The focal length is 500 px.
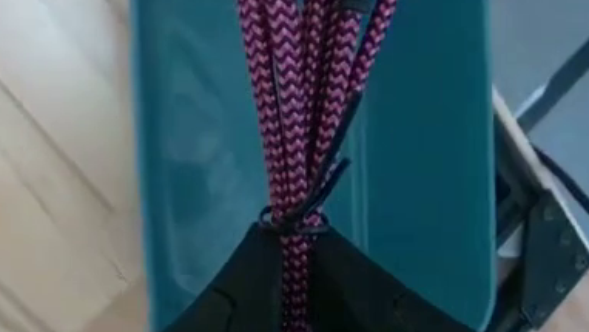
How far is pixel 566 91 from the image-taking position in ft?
5.176

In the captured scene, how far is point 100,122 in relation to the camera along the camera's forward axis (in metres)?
0.226

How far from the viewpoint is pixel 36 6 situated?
21.2cm

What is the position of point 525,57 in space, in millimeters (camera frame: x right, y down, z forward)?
(654, -309, 1505)

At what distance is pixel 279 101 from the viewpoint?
3.63 inches

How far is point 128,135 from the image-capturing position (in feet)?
0.760

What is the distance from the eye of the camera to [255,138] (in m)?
0.253

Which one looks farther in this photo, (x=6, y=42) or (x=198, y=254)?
(x=198, y=254)

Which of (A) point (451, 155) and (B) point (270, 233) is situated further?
(A) point (451, 155)

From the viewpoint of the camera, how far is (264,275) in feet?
0.262

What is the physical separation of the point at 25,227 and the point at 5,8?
0.097 metres

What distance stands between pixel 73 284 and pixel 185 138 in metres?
0.086

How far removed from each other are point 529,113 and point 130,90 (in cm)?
149.6

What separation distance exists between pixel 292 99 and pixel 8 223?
0.178 metres

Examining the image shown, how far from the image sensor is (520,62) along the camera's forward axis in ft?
4.913

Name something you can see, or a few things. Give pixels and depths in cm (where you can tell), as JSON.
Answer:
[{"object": "bundled magenta braided USB cable", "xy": [290, 50]}, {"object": "teal plastic bin", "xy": [429, 111], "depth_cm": 24.5}]

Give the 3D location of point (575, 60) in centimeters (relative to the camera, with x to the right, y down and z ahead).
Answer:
(83.8, -31.5, 159.0)

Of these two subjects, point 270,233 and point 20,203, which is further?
point 20,203
